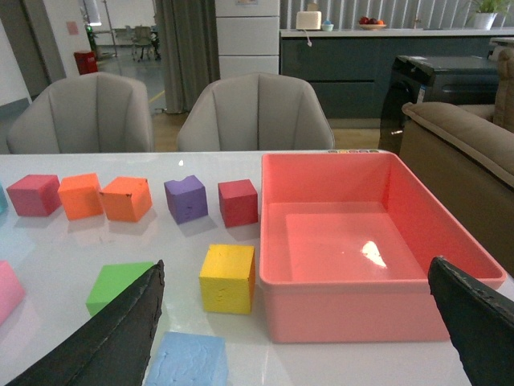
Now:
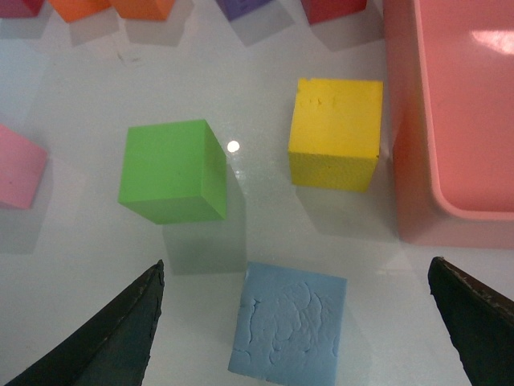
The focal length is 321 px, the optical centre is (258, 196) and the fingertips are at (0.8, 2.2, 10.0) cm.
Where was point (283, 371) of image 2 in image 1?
out of view
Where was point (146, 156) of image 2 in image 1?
[111, 279]
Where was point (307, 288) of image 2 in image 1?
[200, 344]
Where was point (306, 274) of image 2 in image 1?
[200, 336]
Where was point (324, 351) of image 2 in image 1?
[205, 377]
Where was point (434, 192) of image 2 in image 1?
[259, 274]
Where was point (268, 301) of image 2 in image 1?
[174, 352]
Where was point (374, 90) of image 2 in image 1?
[249, 249]
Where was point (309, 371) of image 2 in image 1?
out of view
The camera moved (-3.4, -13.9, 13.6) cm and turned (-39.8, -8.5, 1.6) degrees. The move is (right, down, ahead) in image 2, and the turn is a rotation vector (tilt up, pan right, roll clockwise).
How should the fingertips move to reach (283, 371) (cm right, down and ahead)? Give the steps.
Match in image 1: out of view, so can't triangulate
Depth ≈ 17.1 cm
Right of the camera = (x − centre x) × depth / focal length = (283 − 258) × 17.1 / 321 = 1.3 cm
Down from the camera = (y − centre y) × depth / focal length = (371 − 196) × 17.1 / 321 = 9.3 cm
Offset = (right, down, depth) − fingertips = (1.3, 9.3, 17.1) − (0.8, 2.2, 10.0) = (0.5, 7.1, 7.1) cm
Between the fingers? no
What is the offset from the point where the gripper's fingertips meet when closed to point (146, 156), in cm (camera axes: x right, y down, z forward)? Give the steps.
Match in image 1: (111, 279)
Lens distortion: small
Without the rotation = (111, 279) rotated by (39.8, 8.5, -1.6) degrees = (158, 49)
Shift in y = 49 − 156 = -107 px
Pixels from centre = 49 − 196 = -147 px
Depth = (focal length × move down − pixels from centre × move ahead) / shift = (321 × (-13.9) − (-147) × 13.6) / (-107) = (-4461.9 − (-1999.2)) / (-107) = -2462.7 / (-107) = 23.0 cm
Right of the camera = (x − centre x) × depth / focal length = (146 − 258) × 23.0 / 321 = -8.0 cm
Down from the camera = (y − centre y) × depth / focal length = (156 − 196) × 23.0 / 321 = -2.9 cm
Offset = (right, down, depth) − fingertips = (-8.0, -2.9, 23.0) − (0.8, 2.2, 10.0) = (-8.8, -5.1, 13.0) cm
Between the fingers? no
